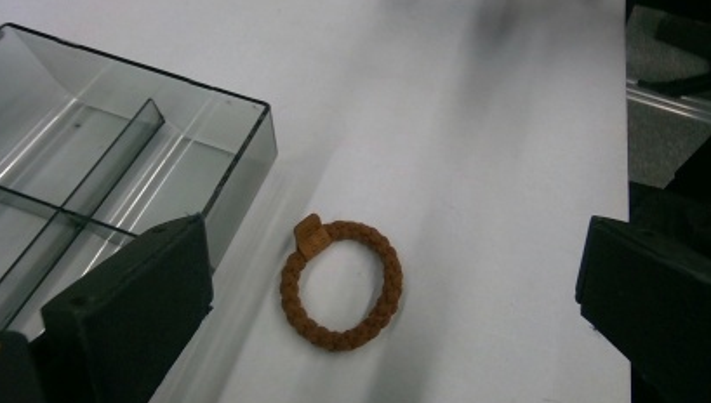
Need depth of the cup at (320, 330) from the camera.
I'd need a view that shows the cup, and this one doesn't.
Find the box. Give the pixel, then the depth in centimeters.
(103, 169), 15.9 cm
At which pixel can you see the white desk, and how far away, in centimeters?
(478, 125), 20.7 cm
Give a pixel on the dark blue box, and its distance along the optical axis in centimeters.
There isn't a dark blue box in this view.
How far from the camera would you say pixel (444, 132) is?
20.4 cm
I need to know: is pixel (53, 251) nearer the camera than pixel (640, 134) is?
yes
